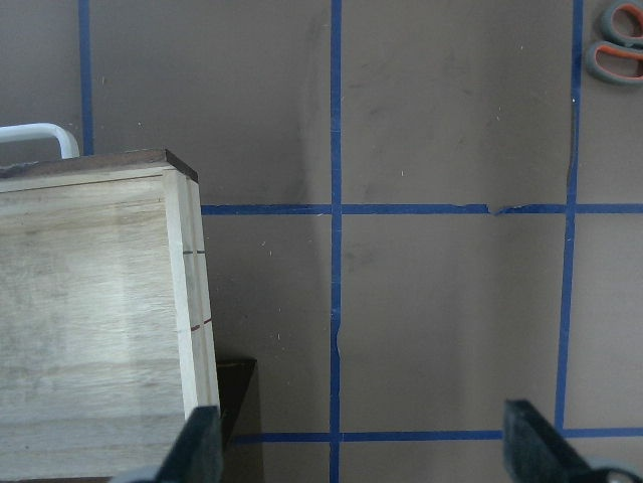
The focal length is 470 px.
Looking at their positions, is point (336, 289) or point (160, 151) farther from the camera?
point (336, 289)

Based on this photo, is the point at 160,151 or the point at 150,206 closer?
the point at 160,151

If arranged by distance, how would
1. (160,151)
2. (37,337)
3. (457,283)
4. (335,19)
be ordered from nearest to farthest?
(160,151) → (37,337) → (335,19) → (457,283)

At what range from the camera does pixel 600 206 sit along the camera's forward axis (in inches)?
18.67

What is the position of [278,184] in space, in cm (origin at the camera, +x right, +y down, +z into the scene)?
(-4.4, -5.8, 46.5)

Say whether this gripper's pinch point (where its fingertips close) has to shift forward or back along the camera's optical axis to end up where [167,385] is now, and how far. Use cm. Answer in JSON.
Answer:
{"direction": "forward", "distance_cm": 19.5}

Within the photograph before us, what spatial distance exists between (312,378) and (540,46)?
40.3 centimetres

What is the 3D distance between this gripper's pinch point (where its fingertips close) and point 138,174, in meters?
0.23

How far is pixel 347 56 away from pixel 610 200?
30.3 cm

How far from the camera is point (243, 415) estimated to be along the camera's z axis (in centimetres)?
48.8

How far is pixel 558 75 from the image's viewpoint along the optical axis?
46.0cm

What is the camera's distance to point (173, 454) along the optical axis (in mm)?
116

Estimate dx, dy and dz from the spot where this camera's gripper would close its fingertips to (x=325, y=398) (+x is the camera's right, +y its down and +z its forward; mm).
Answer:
(-10, 105, 328)

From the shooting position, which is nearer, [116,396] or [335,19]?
[116,396]

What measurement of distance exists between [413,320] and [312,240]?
132mm

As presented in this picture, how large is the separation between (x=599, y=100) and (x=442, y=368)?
313 millimetres

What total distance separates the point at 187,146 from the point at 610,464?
559mm

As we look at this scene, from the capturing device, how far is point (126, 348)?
1.166 ft

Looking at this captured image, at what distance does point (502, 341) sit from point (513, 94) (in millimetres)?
251

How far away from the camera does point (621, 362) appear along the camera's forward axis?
0.49 metres

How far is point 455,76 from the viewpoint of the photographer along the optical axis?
458 millimetres

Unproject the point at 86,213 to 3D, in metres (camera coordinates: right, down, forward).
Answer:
(-0.181, -0.023, 0.358)

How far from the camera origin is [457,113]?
46.1 centimetres

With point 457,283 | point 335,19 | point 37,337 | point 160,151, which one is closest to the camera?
point 160,151

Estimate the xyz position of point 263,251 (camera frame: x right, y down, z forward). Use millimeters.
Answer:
(-60, 8, 472)

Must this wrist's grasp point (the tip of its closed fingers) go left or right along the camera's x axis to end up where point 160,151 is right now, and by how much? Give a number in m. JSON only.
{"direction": "left", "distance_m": 0.116}

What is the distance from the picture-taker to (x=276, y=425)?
19.29 inches
